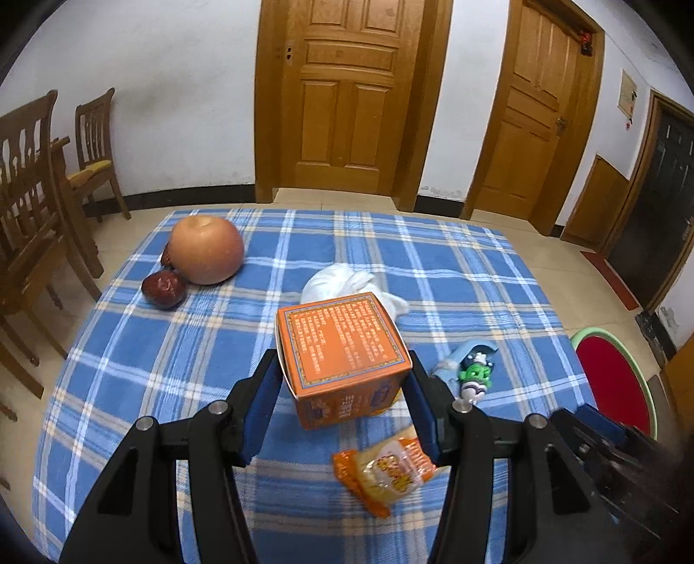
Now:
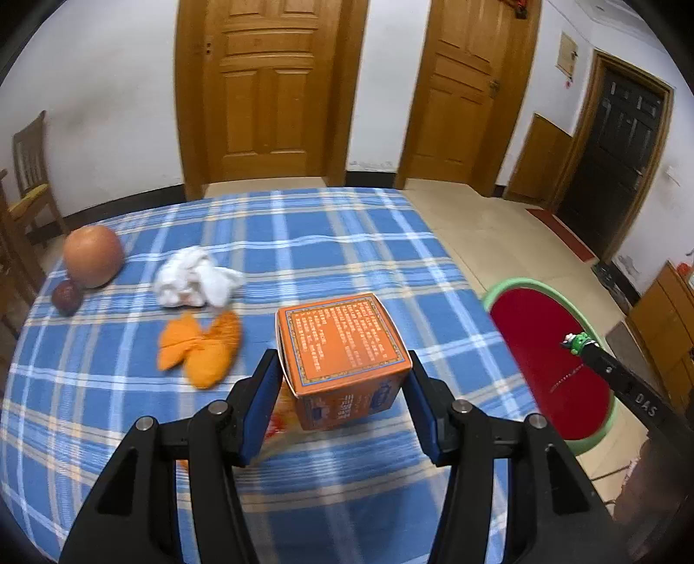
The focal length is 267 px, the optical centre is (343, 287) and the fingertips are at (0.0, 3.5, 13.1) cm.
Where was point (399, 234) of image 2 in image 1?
[511, 278]
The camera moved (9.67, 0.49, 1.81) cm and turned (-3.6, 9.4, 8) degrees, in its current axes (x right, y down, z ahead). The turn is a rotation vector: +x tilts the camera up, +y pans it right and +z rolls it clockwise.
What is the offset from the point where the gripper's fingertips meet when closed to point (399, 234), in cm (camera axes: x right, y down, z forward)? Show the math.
Match in image 1: (511, 278)
Lens distortion: too large to triangulate
Depth by eye ≈ 30.9 cm
Right of the camera ≈ 6.6 cm
Down from the camera ≈ -6.3 cm
Offset = (right, down, depth) − fingertips = (6.6, -6.3, 30.9) − (0.0, 3.5, 13.1) = (6.6, -9.8, 17.8) cm
Between the fingers? no
